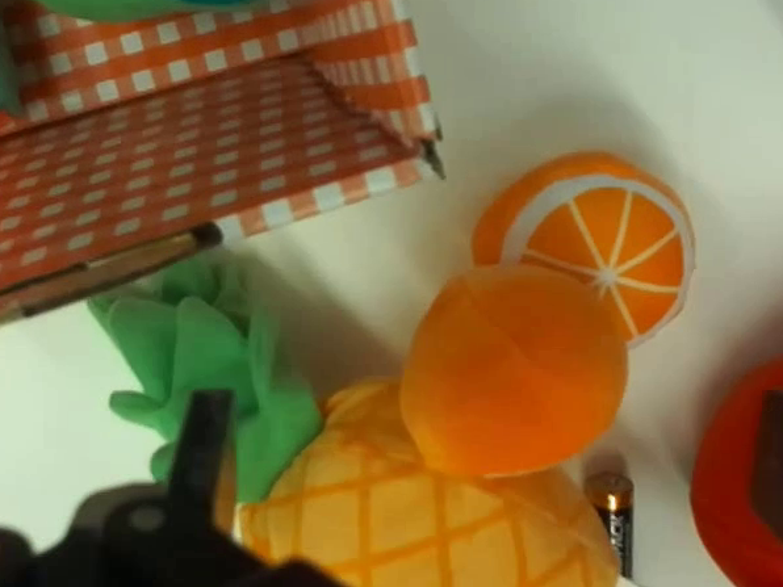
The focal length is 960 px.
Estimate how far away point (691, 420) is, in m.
0.301
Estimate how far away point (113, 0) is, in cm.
22.7
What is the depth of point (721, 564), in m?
0.277
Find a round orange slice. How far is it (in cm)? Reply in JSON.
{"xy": [589, 218], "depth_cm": 23.9}
